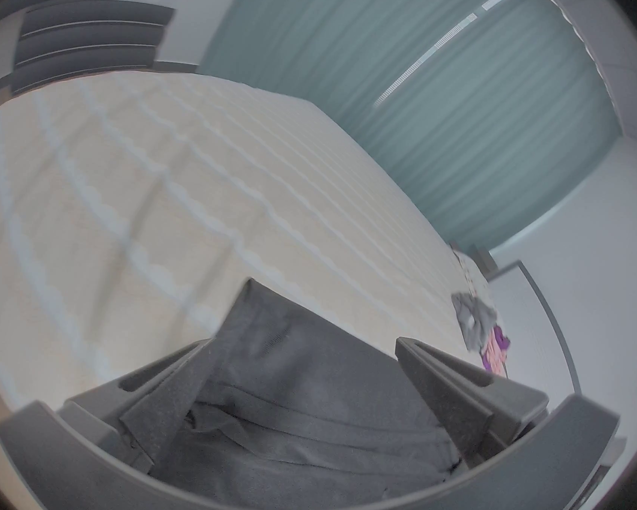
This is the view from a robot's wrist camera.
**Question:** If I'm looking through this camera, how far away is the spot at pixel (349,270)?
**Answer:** 29.9 cm

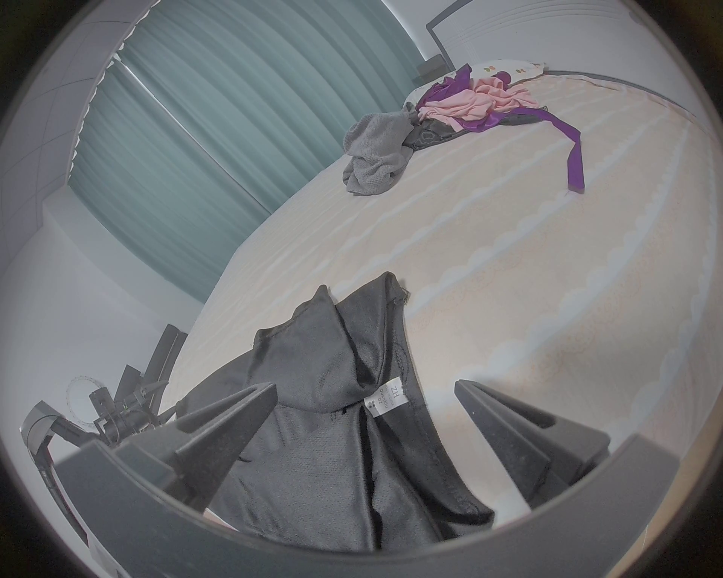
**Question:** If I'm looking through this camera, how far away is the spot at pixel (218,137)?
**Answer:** 101.8 cm

